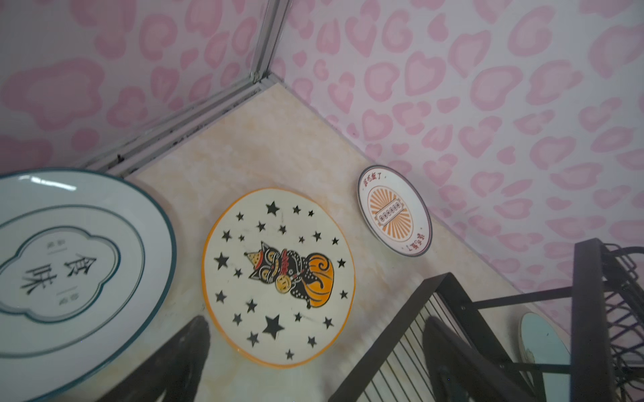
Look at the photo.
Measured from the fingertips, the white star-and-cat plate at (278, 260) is 243 mm away.
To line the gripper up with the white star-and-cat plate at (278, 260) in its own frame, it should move 48 mm to the left and 133 mm down.
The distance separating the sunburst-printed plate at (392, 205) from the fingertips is 444 mm.
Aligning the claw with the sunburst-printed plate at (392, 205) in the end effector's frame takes 181 mm to the right and 146 mm down.
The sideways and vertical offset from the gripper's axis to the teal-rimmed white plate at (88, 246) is 236 mm to the left and 60 mm down.
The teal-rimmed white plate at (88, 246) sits 278 mm from the gripper's fingertips.
